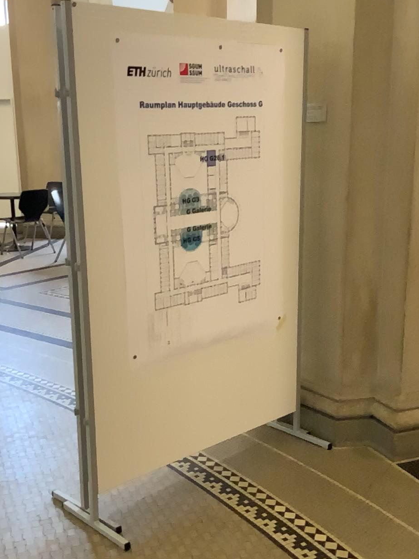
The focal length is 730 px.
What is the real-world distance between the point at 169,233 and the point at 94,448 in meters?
0.89

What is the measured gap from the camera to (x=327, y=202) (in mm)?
3473

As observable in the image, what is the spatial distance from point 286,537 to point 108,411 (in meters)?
0.83

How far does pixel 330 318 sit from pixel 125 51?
164 centimetres

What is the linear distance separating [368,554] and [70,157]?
179 centimetres

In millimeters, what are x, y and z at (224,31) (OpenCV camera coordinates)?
(60, -993, 2949)

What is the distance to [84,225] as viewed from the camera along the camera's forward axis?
264 cm

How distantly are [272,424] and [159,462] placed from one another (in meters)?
0.74

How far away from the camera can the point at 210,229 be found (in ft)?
9.97

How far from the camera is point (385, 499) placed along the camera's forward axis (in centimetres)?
300

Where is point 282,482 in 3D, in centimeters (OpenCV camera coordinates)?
(32, 89, 315)

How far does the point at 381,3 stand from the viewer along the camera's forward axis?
3.24 meters

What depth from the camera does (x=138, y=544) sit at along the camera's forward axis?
2695 mm

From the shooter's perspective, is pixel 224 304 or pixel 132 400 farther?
pixel 224 304

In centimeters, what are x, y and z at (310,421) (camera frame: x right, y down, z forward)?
(51, 71, 363)

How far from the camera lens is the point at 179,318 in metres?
2.99

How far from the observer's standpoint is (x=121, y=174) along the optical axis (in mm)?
2683

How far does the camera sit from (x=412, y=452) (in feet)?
11.1

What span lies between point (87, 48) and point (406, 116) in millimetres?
1511
